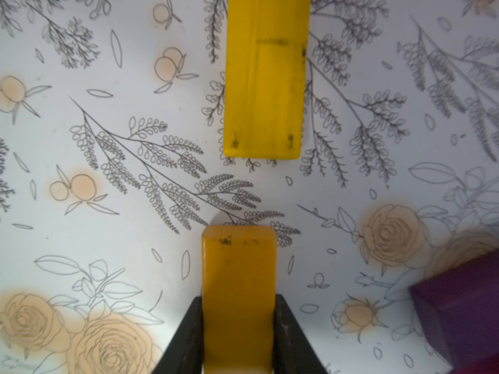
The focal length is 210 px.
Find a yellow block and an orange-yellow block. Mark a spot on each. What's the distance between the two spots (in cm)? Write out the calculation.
Yellow block: at (265, 81), depth ≈ 7.7 cm
Orange-yellow block: at (238, 284), depth ≈ 8.2 cm
Difference across the image ≈ 7.3 cm
Depth difference = 8.2 - 7.7 = 0.5 cm
Total distance = √(difference across the image² + depth difference²) = √(7.3² + 0.5²) = 7.3 cm
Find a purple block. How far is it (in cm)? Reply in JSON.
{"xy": [478, 301], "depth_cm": 8.5}
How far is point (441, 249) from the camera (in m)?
0.098
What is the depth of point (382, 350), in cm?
10.2
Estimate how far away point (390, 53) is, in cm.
9.0
